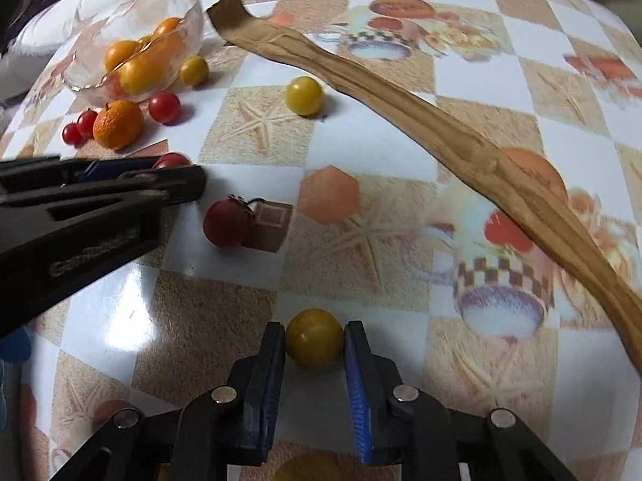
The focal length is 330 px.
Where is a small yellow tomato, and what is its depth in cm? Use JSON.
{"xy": [313, 338], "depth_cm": 11.1}
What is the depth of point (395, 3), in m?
0.21
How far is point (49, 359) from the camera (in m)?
0.15
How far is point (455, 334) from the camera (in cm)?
12.4
